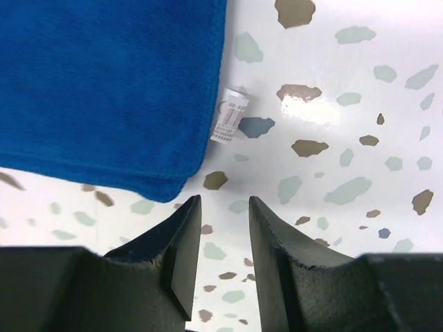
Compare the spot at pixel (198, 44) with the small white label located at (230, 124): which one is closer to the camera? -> The spot at pixel (198, 44)
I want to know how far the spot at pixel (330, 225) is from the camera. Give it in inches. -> About 7.1 inches
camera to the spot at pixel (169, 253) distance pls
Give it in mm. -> About 74 millimetres
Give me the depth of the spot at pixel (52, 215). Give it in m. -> About 0.188 metres
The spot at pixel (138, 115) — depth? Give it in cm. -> About 14.0 centimetres
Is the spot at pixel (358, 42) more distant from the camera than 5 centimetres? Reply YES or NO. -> YES
